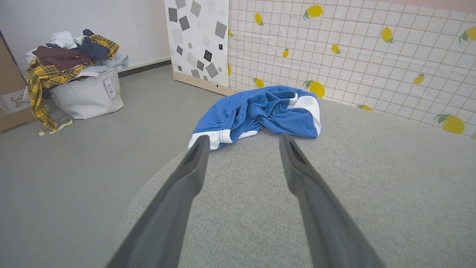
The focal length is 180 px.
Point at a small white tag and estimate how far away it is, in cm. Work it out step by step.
Position in the image: (108, 82)
Opposite edges: (107, 79), (112, 97)
Apparent size = √((112 - 107)² + (97 - 79)²) = 19 px
Real size ≈ 10.6 cm
Distance = focal length × real size / apparent size = 180 × 10.6 / 19 = 100.4 cm
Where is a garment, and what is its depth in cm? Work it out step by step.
Position in the image: (278, 107)
Opposite edges: (197, 123), (319, 109)
Apparent size = √((319 - 197)² + (123 - 109)²) = 123 px
Real size ≈ 21.7 cm
Distance = focal length × real size / apparent size = 180 × 21.7 / 123 = 31.8 cm
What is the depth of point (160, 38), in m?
1.740
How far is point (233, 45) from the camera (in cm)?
108.3
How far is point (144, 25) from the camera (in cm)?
157.3
